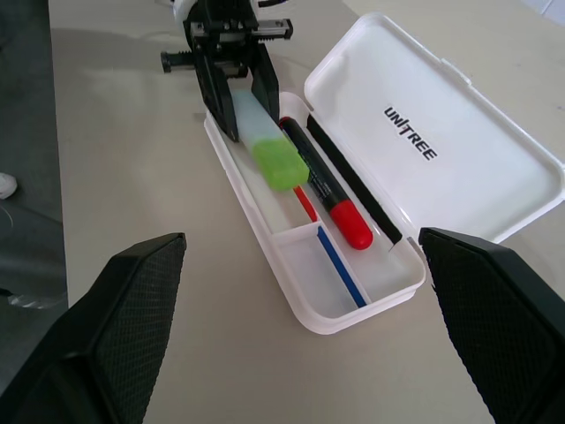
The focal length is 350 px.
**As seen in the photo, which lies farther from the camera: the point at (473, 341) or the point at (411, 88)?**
the point at (411, 88)

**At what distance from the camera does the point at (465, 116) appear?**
about 230 mm

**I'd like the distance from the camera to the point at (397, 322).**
about 214 mm

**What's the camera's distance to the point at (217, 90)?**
about 255 mm

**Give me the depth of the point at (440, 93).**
about 246 mm

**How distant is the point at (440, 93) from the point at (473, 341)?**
about 218 mm

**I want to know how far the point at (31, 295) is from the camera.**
about 418 mm

